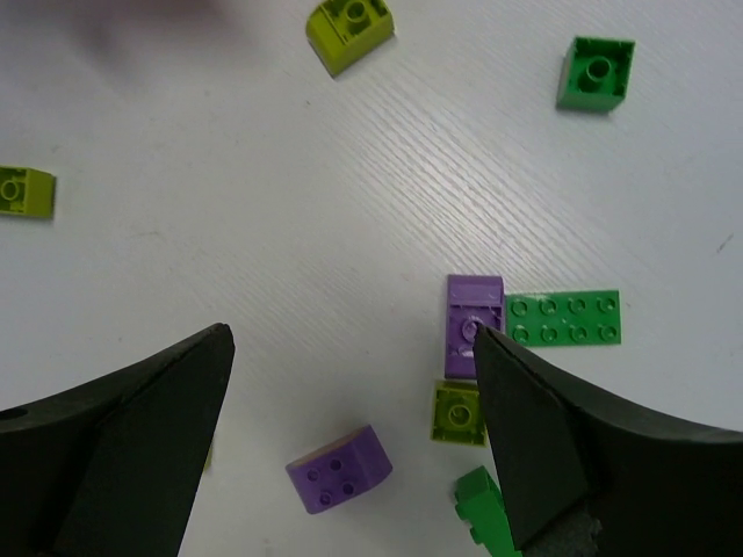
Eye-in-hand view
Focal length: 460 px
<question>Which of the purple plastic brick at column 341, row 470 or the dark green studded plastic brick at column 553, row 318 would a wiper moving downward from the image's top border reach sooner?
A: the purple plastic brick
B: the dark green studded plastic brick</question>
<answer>B</answer>
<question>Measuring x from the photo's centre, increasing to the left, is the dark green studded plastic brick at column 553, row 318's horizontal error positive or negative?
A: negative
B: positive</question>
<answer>A</answer>
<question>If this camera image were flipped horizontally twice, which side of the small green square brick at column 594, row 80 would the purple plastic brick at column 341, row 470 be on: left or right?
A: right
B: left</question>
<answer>B</answer>
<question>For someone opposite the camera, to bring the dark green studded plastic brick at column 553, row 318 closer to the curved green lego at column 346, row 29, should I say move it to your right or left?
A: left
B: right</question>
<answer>B</answer>
